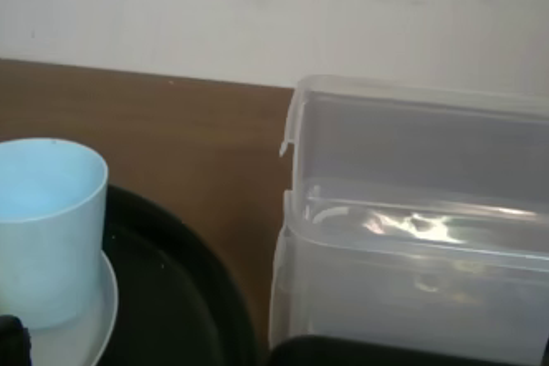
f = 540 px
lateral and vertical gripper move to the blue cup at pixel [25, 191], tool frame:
14 cm left, then 7 cm down
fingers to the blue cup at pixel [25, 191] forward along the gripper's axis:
19 cm
